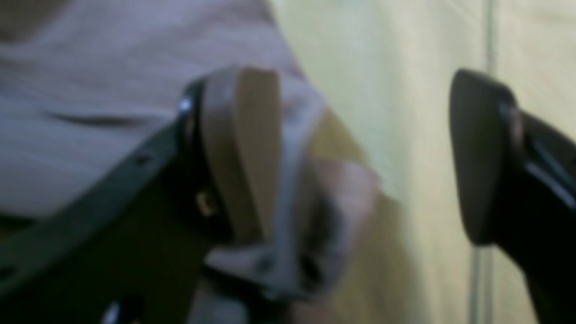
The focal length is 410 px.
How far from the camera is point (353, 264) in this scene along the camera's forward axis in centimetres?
18.9

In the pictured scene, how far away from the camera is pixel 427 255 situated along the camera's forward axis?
18.5 centimetres

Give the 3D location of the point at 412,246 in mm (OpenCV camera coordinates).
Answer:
(58, 39, 187)

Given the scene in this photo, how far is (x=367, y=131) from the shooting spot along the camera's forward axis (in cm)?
20.8

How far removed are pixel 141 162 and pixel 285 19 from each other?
0.175 meters

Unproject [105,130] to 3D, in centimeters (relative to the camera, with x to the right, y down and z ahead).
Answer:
(-8.2, -1.5, 21.0)

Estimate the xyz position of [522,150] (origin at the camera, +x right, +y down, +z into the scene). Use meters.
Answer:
(0.046, -0.002, 0.074)

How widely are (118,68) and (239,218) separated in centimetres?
18.1

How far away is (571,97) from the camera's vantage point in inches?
7.79

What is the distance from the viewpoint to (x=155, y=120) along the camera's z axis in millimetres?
221

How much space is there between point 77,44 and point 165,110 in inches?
2.90

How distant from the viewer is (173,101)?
228 millimetres

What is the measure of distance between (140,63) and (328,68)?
0.103 meters

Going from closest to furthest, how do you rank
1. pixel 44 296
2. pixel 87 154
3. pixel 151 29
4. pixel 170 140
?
pixel 44 296 → pixel 170 140 → pixel 87 154 → pixel 151 29

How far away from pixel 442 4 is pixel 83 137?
0.198 metres

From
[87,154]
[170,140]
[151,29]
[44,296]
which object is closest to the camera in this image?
[44,296]

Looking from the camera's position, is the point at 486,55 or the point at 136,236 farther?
the point at 486,55

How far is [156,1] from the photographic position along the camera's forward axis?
10.06 inches

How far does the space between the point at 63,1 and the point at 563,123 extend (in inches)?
11.57

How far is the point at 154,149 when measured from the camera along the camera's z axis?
88 mm

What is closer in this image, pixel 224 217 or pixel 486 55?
pixel 224 217

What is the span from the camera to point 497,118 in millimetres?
78

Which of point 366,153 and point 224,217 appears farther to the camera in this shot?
point 366,153
